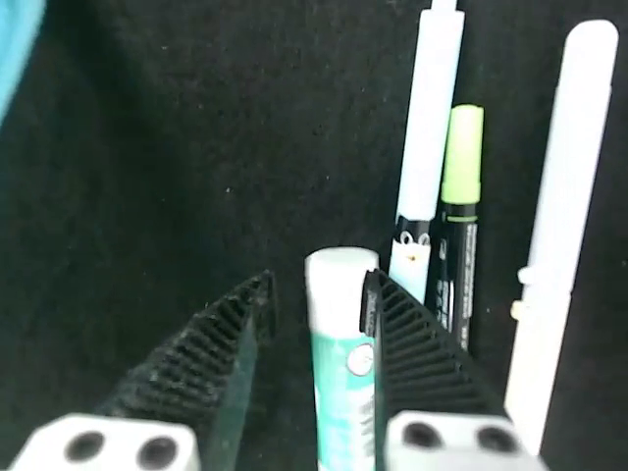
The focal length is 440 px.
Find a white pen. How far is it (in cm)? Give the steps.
Location: (442, 24)
Edges: (405, 147), (444, 152)
Size in the image = sqrt((444 - 405)**2 + (152 - 147)**2) = 39 px
True size ~ 1.1 cm
Depth = focal length * true size / size in the image = 440 * 1.1 / 39 = 12.4 cm
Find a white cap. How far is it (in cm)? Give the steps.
Location: (337, 270)
Edges: (341, 247), (341, 338)
Size in the image = 338 - 247 = 91 px
True size ~ 2.7 cm
Depth = focal length * true size / size in the image = 440 * 2.7 / 91 = 13.1 cm
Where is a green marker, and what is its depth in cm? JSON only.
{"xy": [461, 176], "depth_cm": 12.7}
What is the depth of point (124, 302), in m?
0.153
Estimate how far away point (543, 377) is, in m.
0.138
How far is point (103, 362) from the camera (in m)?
0.161
